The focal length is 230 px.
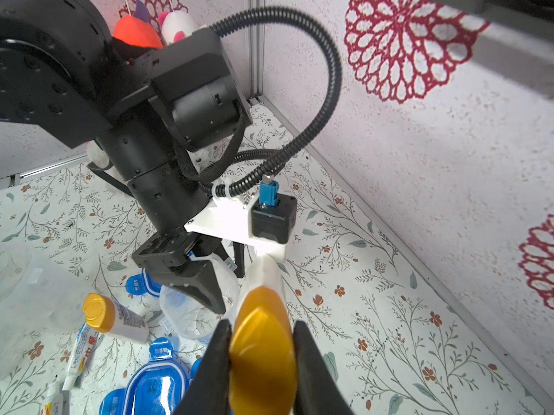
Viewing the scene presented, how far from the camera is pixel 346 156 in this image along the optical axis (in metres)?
0.526

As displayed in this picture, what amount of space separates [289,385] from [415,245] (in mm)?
462

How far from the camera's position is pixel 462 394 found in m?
0.331

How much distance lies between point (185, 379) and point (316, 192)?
377 millimetres

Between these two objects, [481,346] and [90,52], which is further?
[481,346]

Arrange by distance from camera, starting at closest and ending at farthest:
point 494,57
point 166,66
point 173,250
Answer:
point 166,66 < point 173,250 < point 494,57

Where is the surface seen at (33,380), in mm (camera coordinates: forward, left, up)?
(296, 329, -218)

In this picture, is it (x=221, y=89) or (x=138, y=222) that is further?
(x=138, y=222)

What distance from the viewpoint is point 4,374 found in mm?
296

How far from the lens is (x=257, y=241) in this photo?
0.181 metres

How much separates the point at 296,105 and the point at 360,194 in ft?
0.890

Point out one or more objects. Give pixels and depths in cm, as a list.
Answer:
- held bottle (262, 344): 7.4 cm

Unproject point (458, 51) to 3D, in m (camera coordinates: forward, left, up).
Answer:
(0.295, -0.221, 0.179)

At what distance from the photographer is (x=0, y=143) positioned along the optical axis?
48.0 centimetres

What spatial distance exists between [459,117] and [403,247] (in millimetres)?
221

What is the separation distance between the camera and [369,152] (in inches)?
18.51

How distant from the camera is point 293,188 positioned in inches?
20.00

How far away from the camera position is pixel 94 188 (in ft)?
1.549
